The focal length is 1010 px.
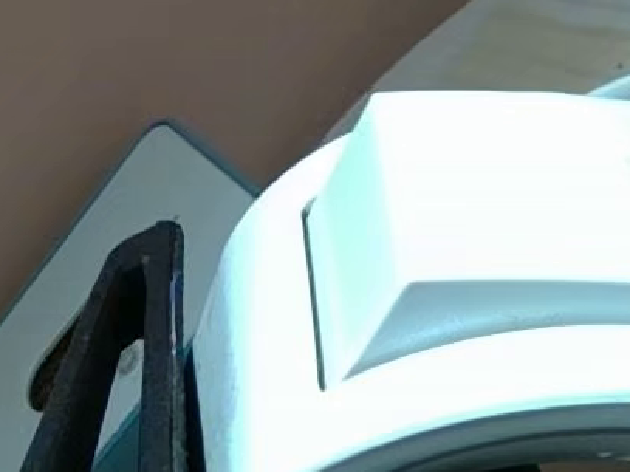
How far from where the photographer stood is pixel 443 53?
0.526 metres

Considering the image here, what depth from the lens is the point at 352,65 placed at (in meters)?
0.518

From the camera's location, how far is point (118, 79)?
0.442 m

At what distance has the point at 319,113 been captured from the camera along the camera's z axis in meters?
0.517

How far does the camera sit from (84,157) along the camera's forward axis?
0.447m

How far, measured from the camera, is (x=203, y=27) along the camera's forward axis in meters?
0.457

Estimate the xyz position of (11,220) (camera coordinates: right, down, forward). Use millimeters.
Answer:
(-136, -7, 438)

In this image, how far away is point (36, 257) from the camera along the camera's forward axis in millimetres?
453

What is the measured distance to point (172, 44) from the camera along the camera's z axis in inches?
17.78

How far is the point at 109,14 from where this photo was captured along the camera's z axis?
0.427 metres
